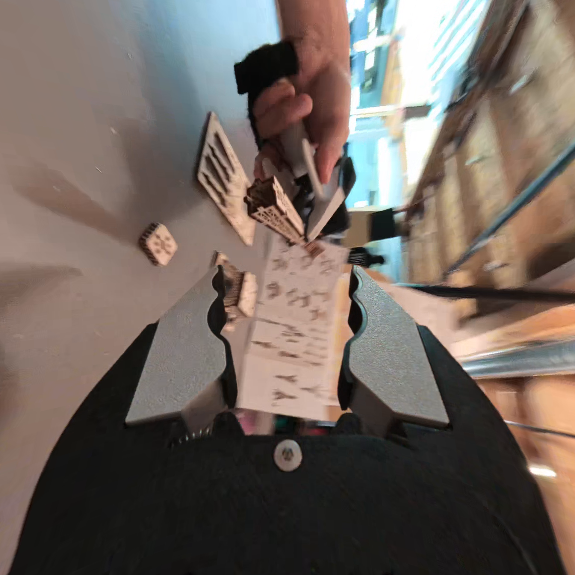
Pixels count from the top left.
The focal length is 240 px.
1. Looking at this photo, what's the depth of the printed instruction sheet at pixel (x=292, y=336)? Roughly is fine.
About 0.46 m.
2. Checking: how far is the spot at (x=528, y=453) from my camera right now? Roughly is fine.
About 3.09 m.
3. Which is nearest the camera out of the spot at (x=152, y=92) and the spot at (x=546, y=132)?
The spot at (x=152, y=92).
4. From the camera, how far is the spot at (x=363, y=383)? Roughly is fine.
About 0.07 m.
5. Tell which is farther away: the spot at (x=537, y=237) or the spot at (x=26, y=22).
The spot at (x=537, y=237).
6. Calculate the distance from the spot at (x=363, y=383) to the printed instruction sheet at pixel (x=292, y=336). Roughly is fine.
About 0.40 m.
7. what is distance of the spot at (x=175, y=420) to the camera
Roughly is fine.
About 0.06 m.
8. Could you tell me how far apart the spot at (x=528, y=453) and the spot at (x=26, y=22) really are? Roughly is fine.
About 4.91 m.
